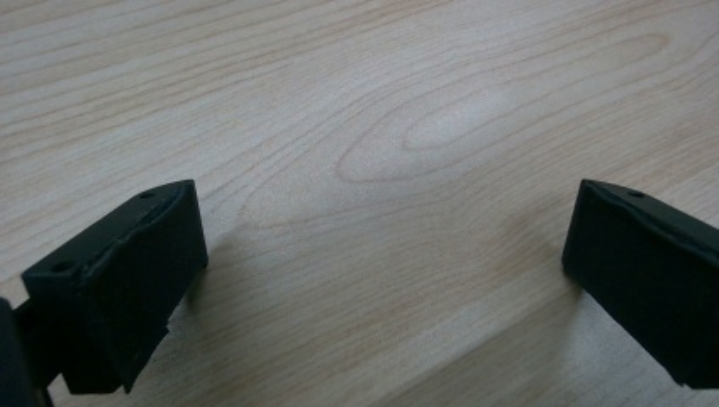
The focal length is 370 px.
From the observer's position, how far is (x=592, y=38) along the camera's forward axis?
0.13 meters

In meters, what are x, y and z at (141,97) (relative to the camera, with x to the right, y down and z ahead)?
(-0.068, -0.033, 0.114)

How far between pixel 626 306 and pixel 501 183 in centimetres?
4.4

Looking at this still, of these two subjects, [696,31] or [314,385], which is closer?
[314,385]

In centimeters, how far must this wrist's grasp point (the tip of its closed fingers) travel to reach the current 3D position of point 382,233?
1.6

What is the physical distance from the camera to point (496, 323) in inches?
3.50

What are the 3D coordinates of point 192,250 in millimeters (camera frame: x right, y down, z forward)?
(-36, 10, 78)

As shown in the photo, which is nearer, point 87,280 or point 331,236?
point 87,280

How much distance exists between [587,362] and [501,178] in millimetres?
50

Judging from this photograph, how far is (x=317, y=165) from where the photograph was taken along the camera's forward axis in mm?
105

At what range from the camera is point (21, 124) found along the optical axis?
0.11 metres

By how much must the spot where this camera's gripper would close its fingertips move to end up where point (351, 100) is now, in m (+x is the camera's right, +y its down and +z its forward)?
(-0.007, -0.027, 0.007)

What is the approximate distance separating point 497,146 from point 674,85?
0.07m

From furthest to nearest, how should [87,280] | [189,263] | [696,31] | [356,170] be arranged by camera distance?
[696,31] > [356,170] > [189,263] > [87,280]

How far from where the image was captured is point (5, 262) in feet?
0.30

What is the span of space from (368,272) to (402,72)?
67 millimetres

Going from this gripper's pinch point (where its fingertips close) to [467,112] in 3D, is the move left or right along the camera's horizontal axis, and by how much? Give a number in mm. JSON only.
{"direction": "right", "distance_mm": 29}

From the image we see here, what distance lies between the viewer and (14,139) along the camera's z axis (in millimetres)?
107

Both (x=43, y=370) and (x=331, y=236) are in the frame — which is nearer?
(x=43, y=370)

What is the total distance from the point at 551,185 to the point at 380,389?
0.07m

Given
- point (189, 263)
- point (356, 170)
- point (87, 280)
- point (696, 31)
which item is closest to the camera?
point (87, 280)

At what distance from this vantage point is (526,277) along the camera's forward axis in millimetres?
94

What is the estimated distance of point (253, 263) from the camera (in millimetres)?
94

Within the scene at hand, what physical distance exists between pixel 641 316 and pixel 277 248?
7.9cm

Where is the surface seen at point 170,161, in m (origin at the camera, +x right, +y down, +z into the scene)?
(-0.054, -0.012, 0.105)

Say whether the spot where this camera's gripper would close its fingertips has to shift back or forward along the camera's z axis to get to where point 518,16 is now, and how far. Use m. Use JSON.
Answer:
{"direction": "forward", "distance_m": 0.024}

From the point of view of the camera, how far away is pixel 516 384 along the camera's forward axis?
84 millimetres
